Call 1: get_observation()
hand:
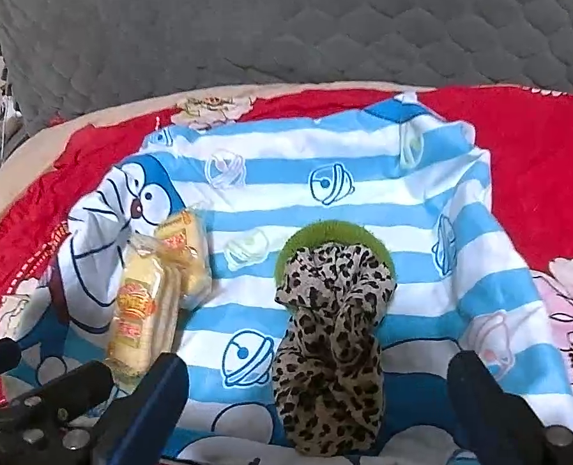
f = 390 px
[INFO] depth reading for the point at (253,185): 12 in.
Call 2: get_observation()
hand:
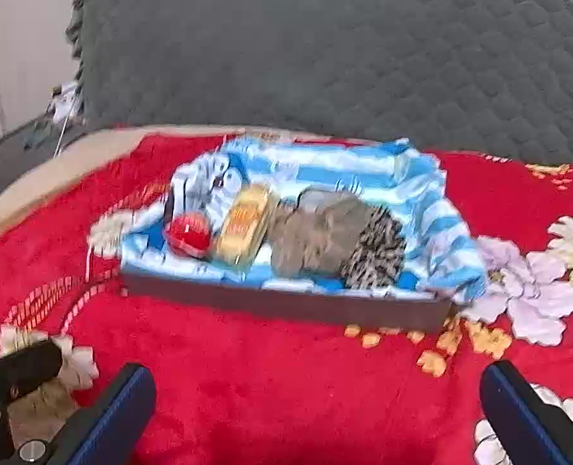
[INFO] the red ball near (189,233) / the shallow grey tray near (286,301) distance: 5 in.
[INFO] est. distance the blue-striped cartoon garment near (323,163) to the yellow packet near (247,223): 6 in.
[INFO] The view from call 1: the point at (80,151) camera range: 19 in.
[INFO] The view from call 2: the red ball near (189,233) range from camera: 15 in.
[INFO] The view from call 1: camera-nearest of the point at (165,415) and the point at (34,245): The point at (165,415).
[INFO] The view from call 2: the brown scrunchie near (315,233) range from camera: 13 in.
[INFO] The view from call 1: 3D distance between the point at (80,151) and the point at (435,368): 19 in.
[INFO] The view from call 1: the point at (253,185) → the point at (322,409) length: 8 in.
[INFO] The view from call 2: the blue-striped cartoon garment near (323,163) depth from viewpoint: 19 in.
